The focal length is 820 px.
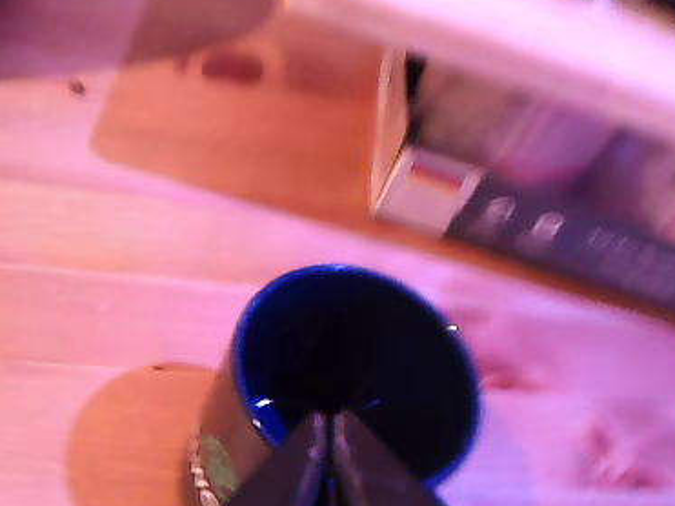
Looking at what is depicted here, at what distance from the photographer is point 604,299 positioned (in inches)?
18.40

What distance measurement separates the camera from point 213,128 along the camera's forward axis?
0.454 meters

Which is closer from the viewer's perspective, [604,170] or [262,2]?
[604,170]

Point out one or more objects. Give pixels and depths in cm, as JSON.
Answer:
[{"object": "blue coffee cup", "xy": [350, 366], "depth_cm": 31.9}]

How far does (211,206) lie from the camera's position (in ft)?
1.377

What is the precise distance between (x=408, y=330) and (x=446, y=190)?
0.479 ft

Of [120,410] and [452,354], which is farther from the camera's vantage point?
[120,410]

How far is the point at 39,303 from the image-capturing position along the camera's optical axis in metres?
0.354

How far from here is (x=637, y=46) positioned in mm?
364

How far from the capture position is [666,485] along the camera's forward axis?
1.317 ft

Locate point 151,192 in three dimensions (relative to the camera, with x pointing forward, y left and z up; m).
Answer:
(0.412, 0.094, 0.031)

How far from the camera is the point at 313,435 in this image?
0.393 feet

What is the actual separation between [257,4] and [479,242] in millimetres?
222

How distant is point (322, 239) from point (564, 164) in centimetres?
12.5

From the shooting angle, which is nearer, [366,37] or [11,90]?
[366,37]

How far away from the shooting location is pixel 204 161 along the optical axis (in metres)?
0.437

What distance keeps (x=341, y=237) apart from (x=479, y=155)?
8.3 centimetres

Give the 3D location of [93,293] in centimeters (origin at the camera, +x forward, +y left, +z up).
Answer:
(36.6, 10.9, -1.8)
